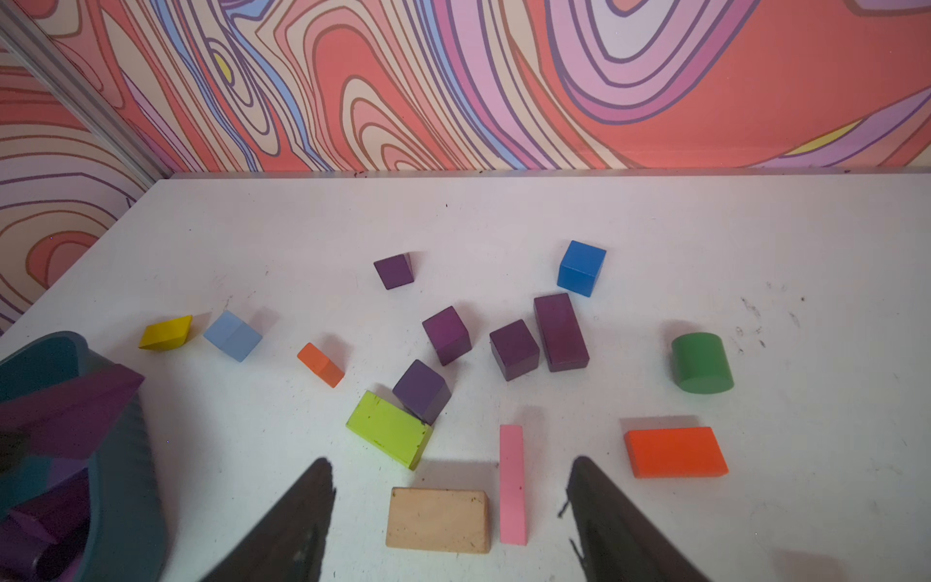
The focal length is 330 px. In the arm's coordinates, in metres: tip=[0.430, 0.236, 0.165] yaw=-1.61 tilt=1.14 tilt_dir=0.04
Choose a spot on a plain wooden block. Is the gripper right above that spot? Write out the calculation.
Plain wooden block: at (438, 519)
Spot straight below the gripper: (485, 523)
Error right in the image ~ -0.029 m
Error up in the image ~ 0.002 m
Image right, in the arm's axes = (cos(yaw), sin(yaw)) = (cos(-1.61), sin(-1.61)) = (-0.039, -0.999)
Image up, in the arm's axes = (-sin(yaw), cos(yaw)) = (0.999, -0.039)
Move = error right * image right + error up * image up = -0.029 * (-0.039, -0.999) + 0.002 * (0.999, -0.039) = (0.003, 0.029) m
Goal = tip + move = (0.430, 0.236) + (0.003, 0.029) = (0.433, 0.265) m
Distance to move = sqrt(0.003**2 + 0.029**2) = 0.029 m
Lined up (within 0.02 m)? 0.029 >= 0.02, so no
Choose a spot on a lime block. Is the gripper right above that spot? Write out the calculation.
Lime block: at (388, 428)
Spot straight below the gripper: (485, 523)
Error right in the image ~ -0.071 m
Error up in the image ~ 0.057 m
Image right, in the arm's axes = (cos(yaw), sin(yaw)) = (cos(-1.61), sin(-1.61)) = (-0.039, -0.999)
Image up, in the arm's axes = (-sin(yaw), cos(yaw)) = (0.999, -0.039)
Move = error right * image right + error up * image up = -0.071 * (-0.039, -0.999) + 0.057 * (0.999, -0.039) = (0.060, 0.069) m
Goal = tip + move = (0.430, 0.236) + (0.060, 0.069) = (0.490, 0.305) m
Distance to move = sqrt(0.060**2 + 0.069**2) = 0.091 m
Lined up (within 0.02 m)? 0.091 >= 0.02, so no
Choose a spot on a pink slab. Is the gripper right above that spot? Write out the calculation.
Pink slab: at (512, 483)
Spot straight below the gripper: (485, 523)
Error right in the image ~ 0.017 m
Error up in the image ~ 0.019 m
Image right, in the arm's axes = (cos(yaw), sin(yaw)) = (cos(-1.61), sin(-1.61)) = (-0.039, -0.999)
Image up, in the arm's axes = (-sin(yaw), cos(yaw)) = (0.999, -0.039)
Move = error right * image right + error up * image up = 0.017 * (-0.039, -0.999) + 0.019 * (0.999, -0.039) = (0.018, -0.018) m
Goal = tip + move = (0.430, 0.236) + (0.018, -0.018) = (0.448, 0.218) m
Distance to move = sqrt(0.018**2 + (-0.018)**2) = 0.025 m
Lined up (within 0.02 m)? 0.025 >= 0.02, so no
